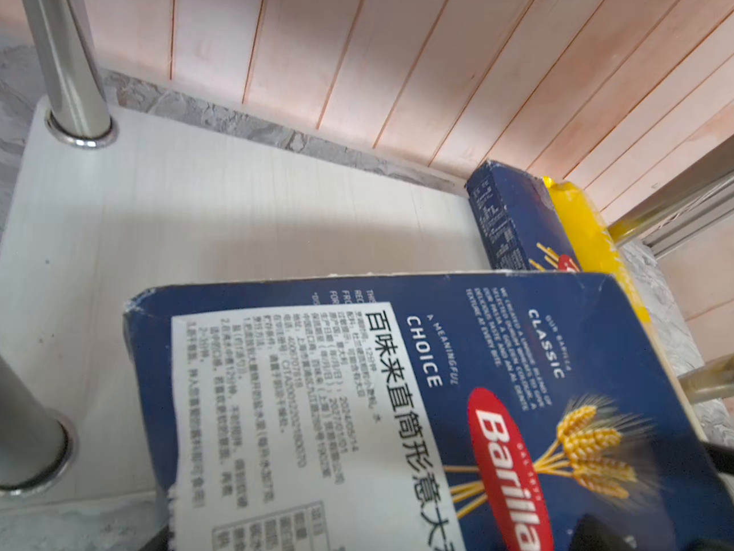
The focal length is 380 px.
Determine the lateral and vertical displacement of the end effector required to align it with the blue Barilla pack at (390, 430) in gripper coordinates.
Right 2 millimeters, up 20 millimeters.

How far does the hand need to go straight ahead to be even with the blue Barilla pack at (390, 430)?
12 millimeters.

